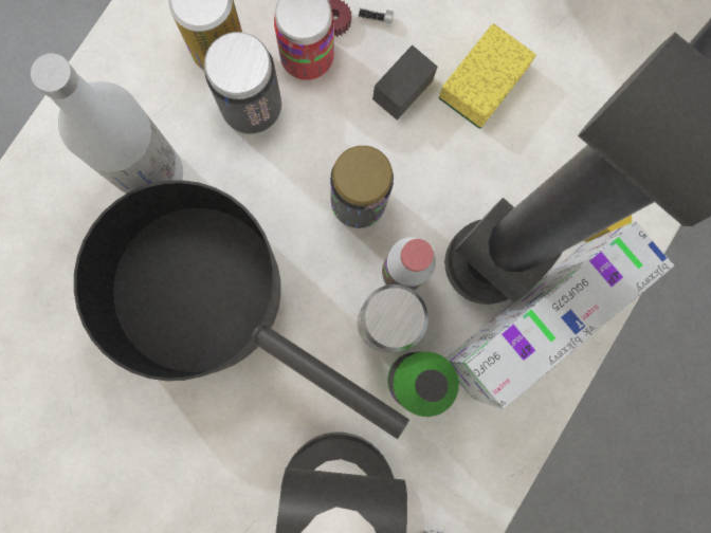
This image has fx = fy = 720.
- camera range to the box at (558, 315): 682 mm
- distance from camera to the jar at (361, 186): 709 mm
- distance from camera to the spot at (186, 182): 721 mm
- more distant of the spot at (546, 337) / the spot at (71, 11): The spot at (71, 11)
- depth at the spot at (542, 374): 675 mm
- sensor-to-can at (393, 318) distance: 703 mm
- proximity winner the spot at (448, 380) vs the spot at (367, 133): The spot at (448, 380)
- the spot at (194, 367) range from camera: 808 mm
